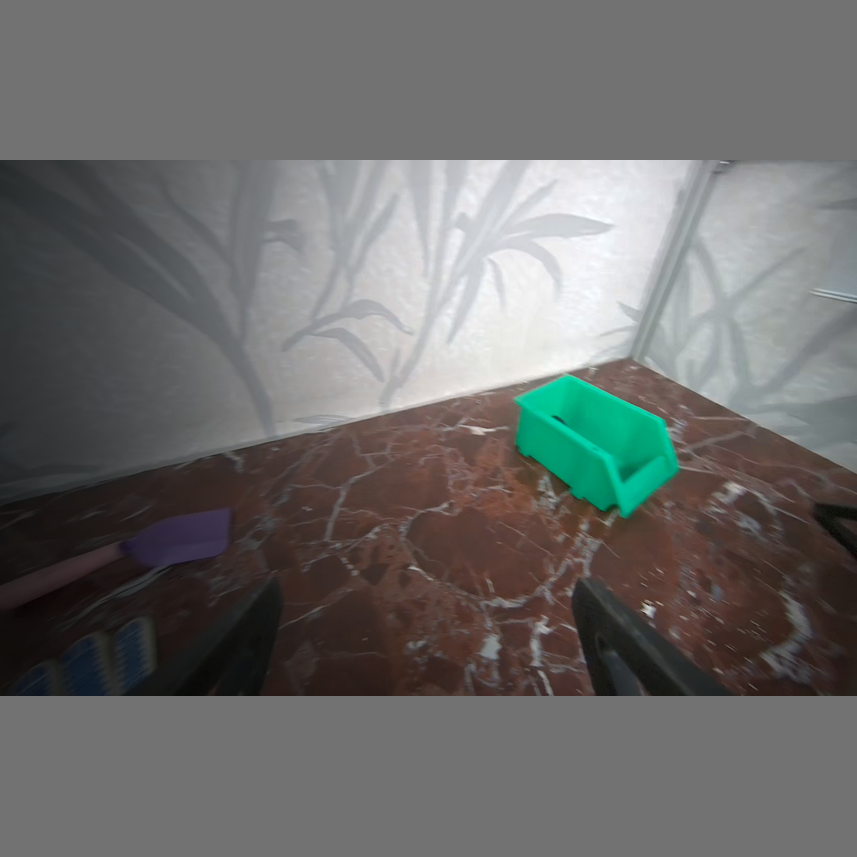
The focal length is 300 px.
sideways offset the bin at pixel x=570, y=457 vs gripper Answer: Right: 7.3 inches
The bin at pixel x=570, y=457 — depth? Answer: 14.9 inches
